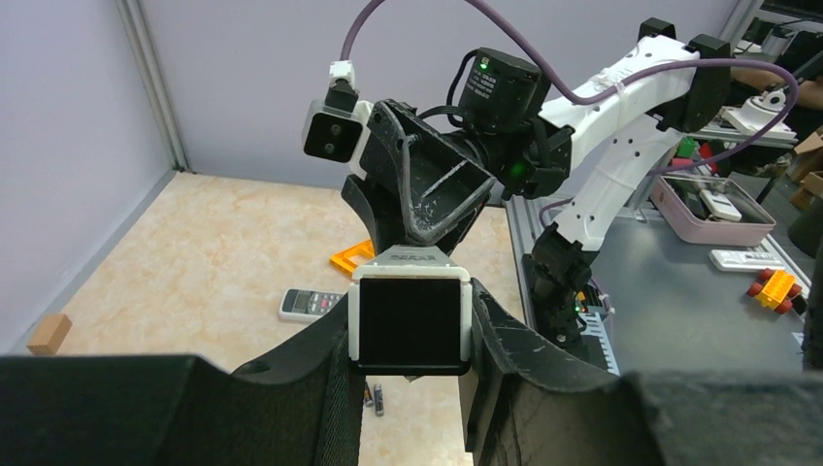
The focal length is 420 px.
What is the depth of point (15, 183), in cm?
54.6
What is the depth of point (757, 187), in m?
1.513
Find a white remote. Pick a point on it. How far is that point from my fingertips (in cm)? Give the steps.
Where the fingertips would meet: at (418, 287), depth: about 14.9 cm
White remote: at (733, 261), depth: about 81.7 cm
Ahead = object depth - fingertip depth = 81.7 - 14.9 = 66.8 cm
Right of the fingertips: about 62.0 cm
Down from the fingertips: about 3.7 cm
Straight-line distance = sqrt(ahead^2 + right^2 + down^2) = sqrt(66.8^2 + 62.0^2 + 3.7^2) = 91.2 cm
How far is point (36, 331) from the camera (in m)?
0.560
